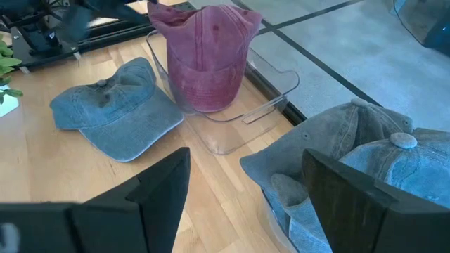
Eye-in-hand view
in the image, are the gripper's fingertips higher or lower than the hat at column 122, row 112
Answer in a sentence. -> The gripper's fingertips are lower in the image.
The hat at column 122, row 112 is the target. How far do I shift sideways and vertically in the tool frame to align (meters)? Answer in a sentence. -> The alignment correction needed for the hat at column 122, row 112 in the gripper's frame is 0.182 m to the left and 0.058 m down.
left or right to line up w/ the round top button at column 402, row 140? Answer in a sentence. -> The round top button at column 402, row 140 is positioned to the gripper's right.
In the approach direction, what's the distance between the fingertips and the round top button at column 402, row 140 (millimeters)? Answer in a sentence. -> In the pointing direction, the distance still to close between the jaws and the round top button at column 402, row 140 is 61 mm.
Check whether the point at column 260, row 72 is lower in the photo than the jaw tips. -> No.
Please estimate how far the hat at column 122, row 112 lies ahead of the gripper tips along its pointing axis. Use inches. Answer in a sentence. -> The forward offset of the hat at column 122, row 112 from the gripper's fingertips along the gripper's pointing direction is 10.6 in.
